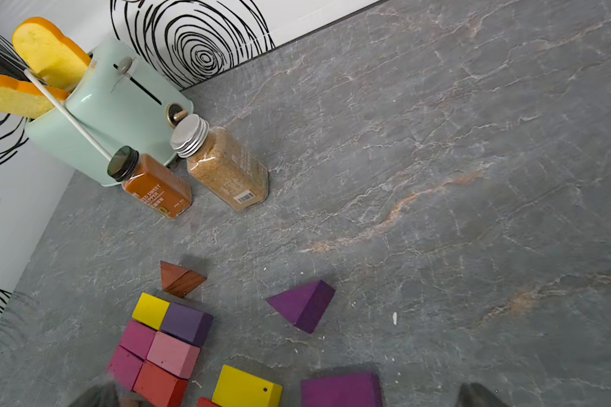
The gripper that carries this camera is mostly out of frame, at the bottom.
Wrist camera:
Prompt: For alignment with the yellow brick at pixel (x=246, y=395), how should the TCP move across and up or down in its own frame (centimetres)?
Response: Move 3.6 centimeters to the left and 18.3 centimeters down.

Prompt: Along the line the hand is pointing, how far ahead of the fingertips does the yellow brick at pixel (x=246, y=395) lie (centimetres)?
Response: 13.5 centimeters from the fingertips.

